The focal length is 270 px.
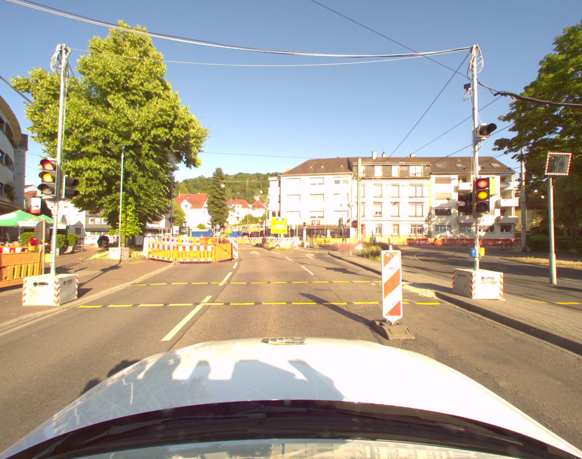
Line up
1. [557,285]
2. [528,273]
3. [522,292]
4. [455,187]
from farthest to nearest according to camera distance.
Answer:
[455,187]
[528,273]
[557,285]
[522,292]

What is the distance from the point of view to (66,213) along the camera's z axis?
60.5 m

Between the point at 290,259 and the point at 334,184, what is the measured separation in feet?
109

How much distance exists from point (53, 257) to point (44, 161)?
2.18 m

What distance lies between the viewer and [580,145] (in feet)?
49.3

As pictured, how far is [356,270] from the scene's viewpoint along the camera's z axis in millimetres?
11901

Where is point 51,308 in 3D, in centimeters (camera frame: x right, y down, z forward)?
(-517, 169, 569)

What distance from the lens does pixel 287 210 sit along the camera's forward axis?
1962 inches

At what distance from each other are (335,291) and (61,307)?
6480mm

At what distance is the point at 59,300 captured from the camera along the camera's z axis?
19.6ft

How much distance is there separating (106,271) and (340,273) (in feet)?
31.6

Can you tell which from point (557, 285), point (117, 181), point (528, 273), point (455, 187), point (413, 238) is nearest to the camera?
point (557, 285)

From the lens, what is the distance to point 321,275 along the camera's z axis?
10.4 metres

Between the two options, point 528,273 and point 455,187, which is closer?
point 528,273

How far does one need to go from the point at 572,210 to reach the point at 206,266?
30.3 m

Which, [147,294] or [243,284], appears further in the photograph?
[243,284]

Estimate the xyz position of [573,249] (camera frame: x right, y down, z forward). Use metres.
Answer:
(24.95, 1.75, 25.43)

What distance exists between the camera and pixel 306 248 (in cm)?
3074

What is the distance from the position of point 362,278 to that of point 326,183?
40588 mm

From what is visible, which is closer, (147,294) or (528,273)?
(147,294)

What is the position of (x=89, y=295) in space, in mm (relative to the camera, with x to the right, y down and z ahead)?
(-5397, 1741, 7100)

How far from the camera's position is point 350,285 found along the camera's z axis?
27.1ft

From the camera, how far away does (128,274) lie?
10593 mm
